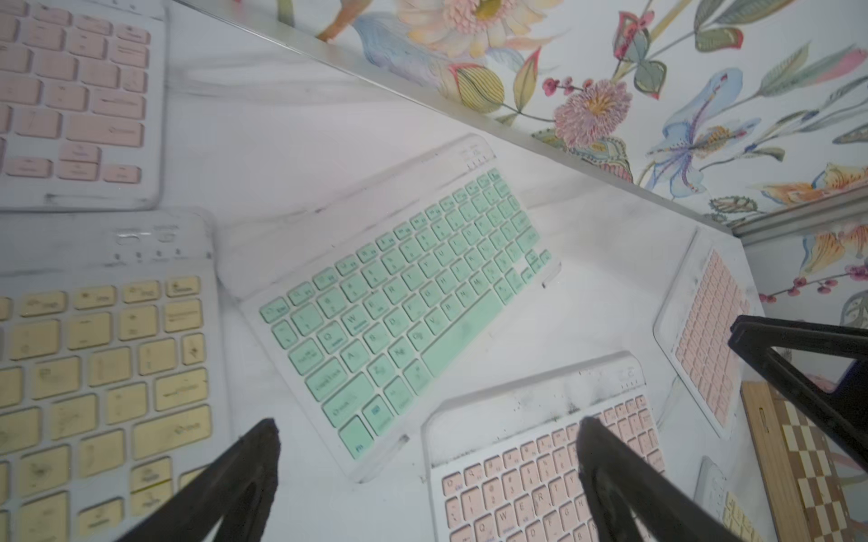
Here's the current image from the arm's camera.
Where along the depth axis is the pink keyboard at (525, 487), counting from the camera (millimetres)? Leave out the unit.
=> 220
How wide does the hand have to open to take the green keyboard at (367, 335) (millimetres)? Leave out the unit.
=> 100
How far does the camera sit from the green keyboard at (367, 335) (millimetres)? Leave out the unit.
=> 198
